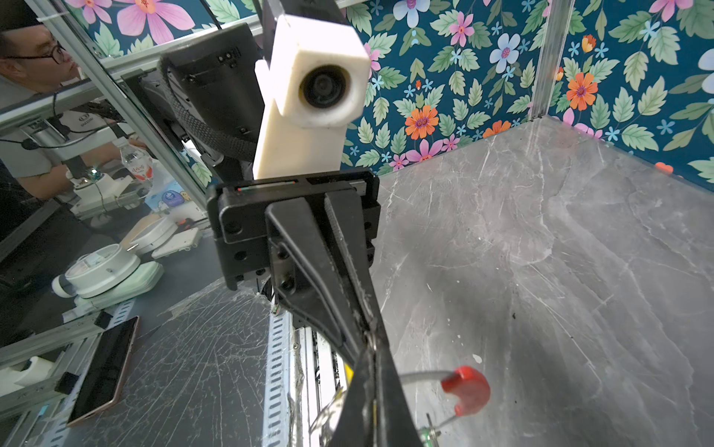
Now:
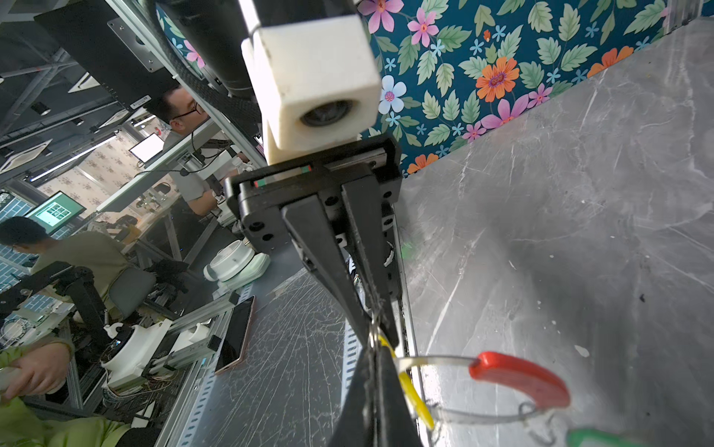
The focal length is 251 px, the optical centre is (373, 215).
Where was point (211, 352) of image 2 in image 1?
[59, 396]
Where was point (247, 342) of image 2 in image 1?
[126, 377]
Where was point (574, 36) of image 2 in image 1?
[477, 104]
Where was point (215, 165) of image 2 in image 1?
[87, 144]
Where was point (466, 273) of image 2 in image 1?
[392, 293]
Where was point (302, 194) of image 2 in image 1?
moved
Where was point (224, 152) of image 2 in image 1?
[106, 129]
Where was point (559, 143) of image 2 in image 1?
[463, 188]
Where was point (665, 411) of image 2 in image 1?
[526, 398]
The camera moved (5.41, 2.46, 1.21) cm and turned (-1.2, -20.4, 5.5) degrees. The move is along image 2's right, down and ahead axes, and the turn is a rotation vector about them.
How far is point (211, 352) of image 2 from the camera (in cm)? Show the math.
In image 1: (59, 396)
Lens distortion: small, but non-square pixels can throw off triangulation
Depth ≈ 60.9 cm
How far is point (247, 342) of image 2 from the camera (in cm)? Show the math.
In image 1: (126, 377)
Lens distortion: small, but non-square pixels can throw off triangulation
Depth ≈ 56.7 cm
